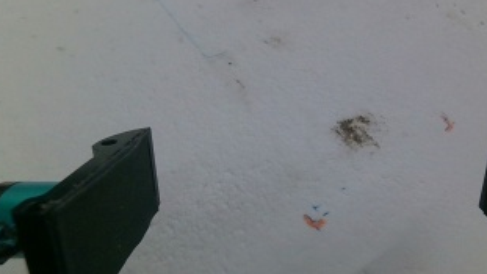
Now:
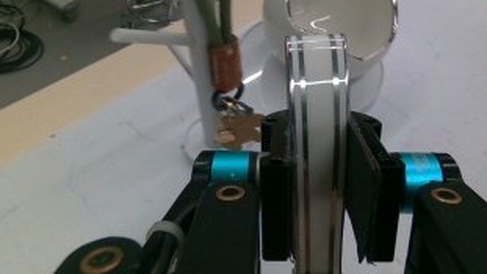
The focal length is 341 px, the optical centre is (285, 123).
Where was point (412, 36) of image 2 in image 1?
out of view
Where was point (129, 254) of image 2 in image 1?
on the gripper
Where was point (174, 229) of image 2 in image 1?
on the gripper
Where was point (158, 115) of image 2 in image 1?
out of view
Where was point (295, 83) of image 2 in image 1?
moved
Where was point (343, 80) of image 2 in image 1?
moved
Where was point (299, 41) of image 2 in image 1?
moved
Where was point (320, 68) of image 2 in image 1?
out of view
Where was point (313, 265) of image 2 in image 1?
moved
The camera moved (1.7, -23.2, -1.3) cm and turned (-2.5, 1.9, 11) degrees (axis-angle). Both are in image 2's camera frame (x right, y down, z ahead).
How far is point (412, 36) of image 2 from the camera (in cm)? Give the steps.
Match in image 1: out of view, so can't triangulate
Estimated depth ≈ 44.7 cm
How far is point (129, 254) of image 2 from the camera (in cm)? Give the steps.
Match in image 1: it moves with the camera, so can't triangulate
Estimated depth ≈ 5.5 cm
